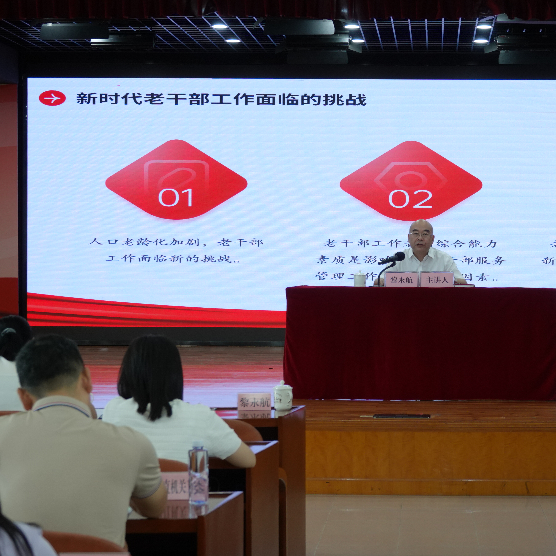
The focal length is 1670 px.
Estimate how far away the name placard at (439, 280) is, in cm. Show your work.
Edges: (420, 279), (453, 279)
Real span ≈ 23.0 cm
Span in the image = 453 - 420 = 33 px
Distance = focal length × real span / span in the image = 1670 × 23.0 / 33 = 1163.9 cm
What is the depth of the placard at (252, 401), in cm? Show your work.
Edges: (237, 401), (270, 401)
Real span ≈ 14.9 cm
Span in the image = 270 - 237 = 33 px
Distance = focal length × real span / span in the image = 1670 × 14.9 / 33 = 754.0 cm
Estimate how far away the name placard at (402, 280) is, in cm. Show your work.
Edges: (384, 279), (418, 279)
Real span ≈ 23.4 cm
Span in the image = 418 - 384 = 34 px
Distance = focal length × real span / span in the image = 1670 × 23.4 / 34 = 1149.4 cm
